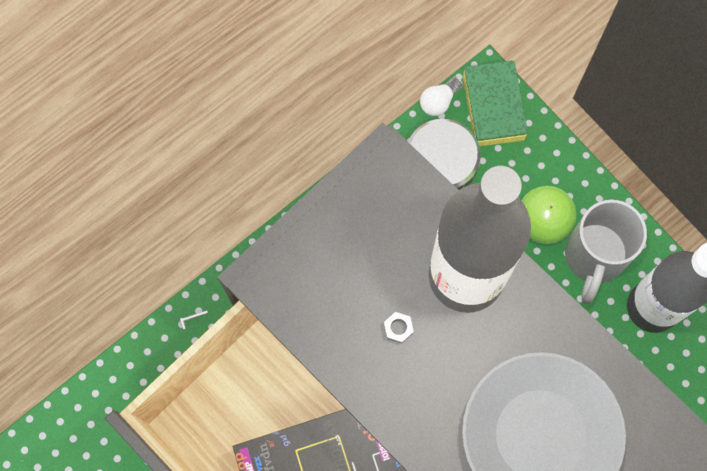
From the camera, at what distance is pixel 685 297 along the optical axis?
1152mm

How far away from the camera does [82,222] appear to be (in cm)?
206.6

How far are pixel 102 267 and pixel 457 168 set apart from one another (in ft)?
3.043

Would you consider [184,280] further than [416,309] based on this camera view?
Yes

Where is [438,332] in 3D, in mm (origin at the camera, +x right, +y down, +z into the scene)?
(83, 95, 1141)

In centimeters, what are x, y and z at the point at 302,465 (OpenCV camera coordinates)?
(-5.3, 23.9, 121.1)

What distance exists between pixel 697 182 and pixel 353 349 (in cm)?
99.1

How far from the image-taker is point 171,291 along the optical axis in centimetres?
203.3

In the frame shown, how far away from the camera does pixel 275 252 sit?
3.817 feet

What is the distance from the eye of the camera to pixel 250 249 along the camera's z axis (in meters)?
1.164

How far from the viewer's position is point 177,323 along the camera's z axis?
4.295ft

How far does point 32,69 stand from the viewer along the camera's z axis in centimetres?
214.2

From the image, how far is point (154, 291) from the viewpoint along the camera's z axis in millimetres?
2033

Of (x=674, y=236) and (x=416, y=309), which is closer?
(x=416, y=309)

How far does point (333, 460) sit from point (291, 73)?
107.0 centimetres

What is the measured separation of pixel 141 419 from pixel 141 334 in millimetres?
122

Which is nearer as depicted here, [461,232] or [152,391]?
[461,232]
